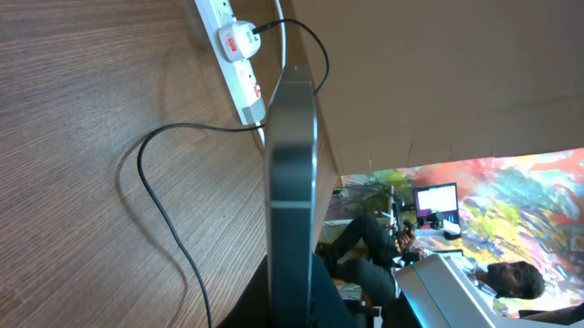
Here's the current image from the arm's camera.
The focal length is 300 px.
which one is more distant the spot at pixel [27, 147] or the spot at pixel [352, 76]
Answer: The spot at pixel [352, 76].
Camera distance of the spot at pixel [417, 159]? Give it in mm.
Answer: 870 mm.
Give me the range from the camera to the spot at pixel [94, 295]. Give it in mm.
Answer: 244 mm.
The spot at pixel [531, 39] is how far from the camera? Give it in mm.
Answer: 651 mm.
What's the distance to the spot at pixel [468, 193] from the camera position? Give it in mm.
Answer: 2314 mm.
